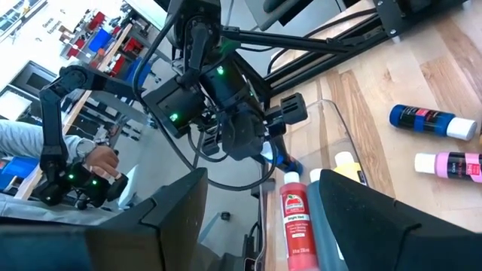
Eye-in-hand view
<question>To push the pink-ended bottle seen at (450,165) away from the yellow bottle seen at (349,168), which side of the pink-ended bottle seen at (450,165) does my hand go on, right or left, from the camera's view?
A. right
B. left</question>
<answer>B</answer>
<question>Suppose the yellow bottle seen at (349,168) stays put and the white cap seen at (462,126) is blown away from it. Would the white cap seen at (462,126) drift to the right in the photo?
A. yes
B. no</question>
<answer>A</answer>
<question>If y grows downward from the top of the photo, does the white cap seen at (462,126) have a smaller y than the yellow bottle seen at (349,168)?
A. yes
B. no</question>
<answer>A</answer>
<question>If the photo were rotated 90 degrees clockwise, which would be further right: the white cap seen at (462,126) or the yellow bottle seen at (349,168)?
A. the white cap
B. the yellow bottle</question>
<answer>A</answer>
<question>Would the pink-ended bottle seen at (450,165) appear on the right or left if this photo were shown mirrored?
A. left
B. right</question>
<answer>A</answer>
